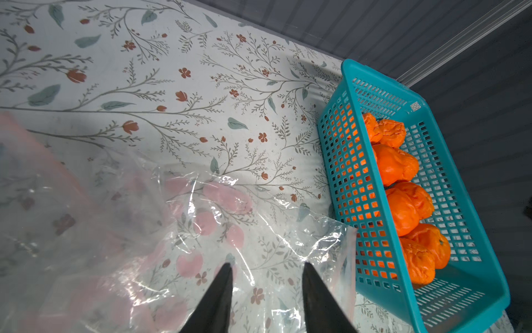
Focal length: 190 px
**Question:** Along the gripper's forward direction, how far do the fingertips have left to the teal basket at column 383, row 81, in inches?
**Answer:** About 11.7 in.

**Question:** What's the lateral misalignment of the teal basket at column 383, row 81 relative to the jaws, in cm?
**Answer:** Right by 20.8 cm.

